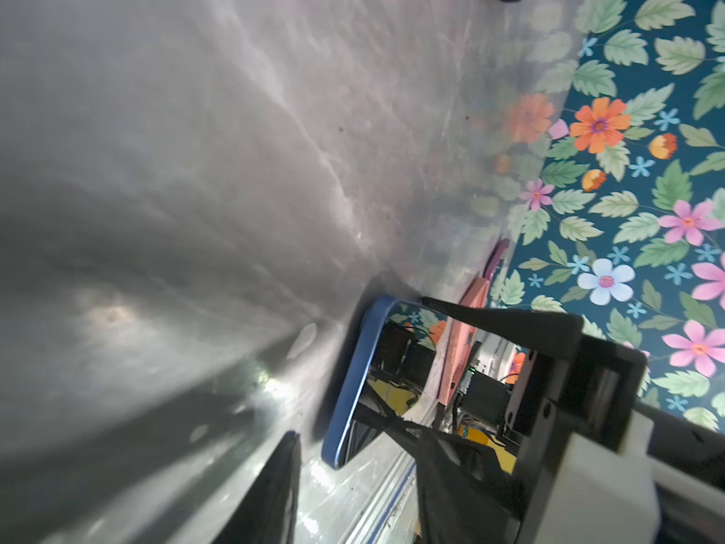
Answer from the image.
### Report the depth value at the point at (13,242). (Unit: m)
0.039 m

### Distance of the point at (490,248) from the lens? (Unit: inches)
14.2 in

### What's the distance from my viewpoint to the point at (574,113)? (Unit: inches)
23.2 in

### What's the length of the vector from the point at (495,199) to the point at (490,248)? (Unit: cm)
7.8 cm

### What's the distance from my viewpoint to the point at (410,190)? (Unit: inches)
5.2 in

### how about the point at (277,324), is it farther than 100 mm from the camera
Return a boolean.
False

